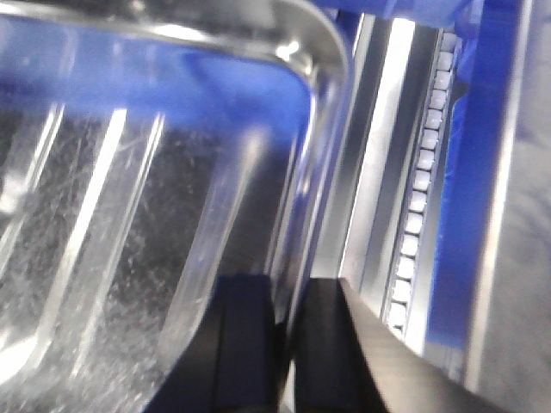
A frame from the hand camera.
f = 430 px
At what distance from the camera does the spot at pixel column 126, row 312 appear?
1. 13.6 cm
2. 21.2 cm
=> 2
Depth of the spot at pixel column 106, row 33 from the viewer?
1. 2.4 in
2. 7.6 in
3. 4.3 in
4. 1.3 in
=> 2
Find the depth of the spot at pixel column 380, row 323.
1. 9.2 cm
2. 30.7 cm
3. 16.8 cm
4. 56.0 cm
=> 1
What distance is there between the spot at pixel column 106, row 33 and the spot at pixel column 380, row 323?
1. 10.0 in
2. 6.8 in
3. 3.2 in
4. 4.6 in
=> 2
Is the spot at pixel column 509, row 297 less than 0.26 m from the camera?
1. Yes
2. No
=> 1
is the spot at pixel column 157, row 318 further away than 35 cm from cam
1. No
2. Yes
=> 1
